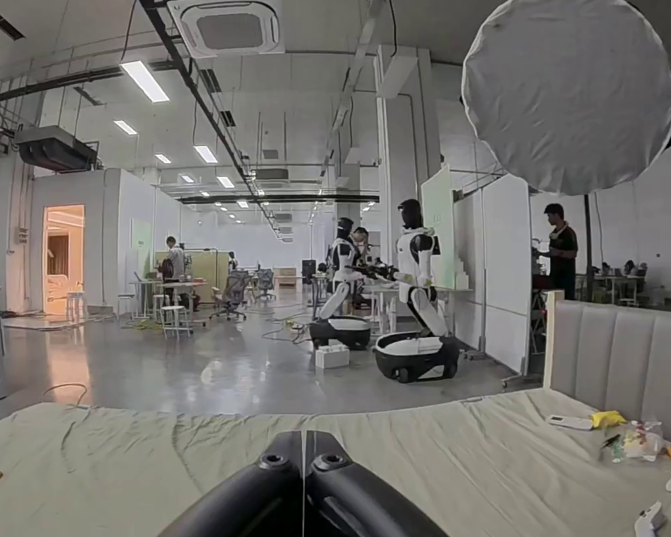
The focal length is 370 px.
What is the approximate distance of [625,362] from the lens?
919mm

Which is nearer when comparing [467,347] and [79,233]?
[467,347]

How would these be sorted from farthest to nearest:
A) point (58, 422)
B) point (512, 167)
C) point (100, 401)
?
point (100, 401), point (512, 167), point (58, 422)

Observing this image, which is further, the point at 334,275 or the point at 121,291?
the point at 121,291

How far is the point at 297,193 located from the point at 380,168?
2125mm

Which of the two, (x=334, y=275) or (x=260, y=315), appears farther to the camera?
(x=260, y=315)

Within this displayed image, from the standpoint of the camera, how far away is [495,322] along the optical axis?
349.9cm

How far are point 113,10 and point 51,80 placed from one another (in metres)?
1.543

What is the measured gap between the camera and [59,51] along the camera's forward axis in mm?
4896

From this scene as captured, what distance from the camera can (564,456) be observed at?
0.779m

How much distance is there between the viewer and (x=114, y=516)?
0.535 m

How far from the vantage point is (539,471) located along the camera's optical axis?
736 millimetres

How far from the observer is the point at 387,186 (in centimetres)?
641.2

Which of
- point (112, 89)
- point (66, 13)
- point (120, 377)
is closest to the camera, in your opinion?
point (120, 377)

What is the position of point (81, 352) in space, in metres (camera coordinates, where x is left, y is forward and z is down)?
(3.095, 3.822, 1.040)

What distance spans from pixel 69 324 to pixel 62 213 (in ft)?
8.664

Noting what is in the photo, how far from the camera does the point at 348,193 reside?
26.192 ft

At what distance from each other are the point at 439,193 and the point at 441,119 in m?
3.031

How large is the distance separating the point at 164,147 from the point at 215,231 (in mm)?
2291

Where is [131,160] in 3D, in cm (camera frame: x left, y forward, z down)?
(445.5, 723.8, -240.8)

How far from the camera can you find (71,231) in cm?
644.4

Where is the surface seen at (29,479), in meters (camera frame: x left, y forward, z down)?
(0.690, 0.569, 0.490)

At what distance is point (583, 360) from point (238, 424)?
1191mm
